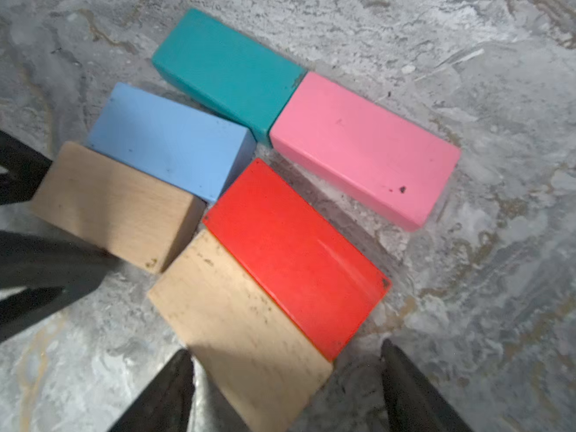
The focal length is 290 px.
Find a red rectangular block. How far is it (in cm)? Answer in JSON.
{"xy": [295, 255], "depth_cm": 9.3}
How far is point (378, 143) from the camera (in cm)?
9.9
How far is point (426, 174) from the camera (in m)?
0.094
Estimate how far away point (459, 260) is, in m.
0.101
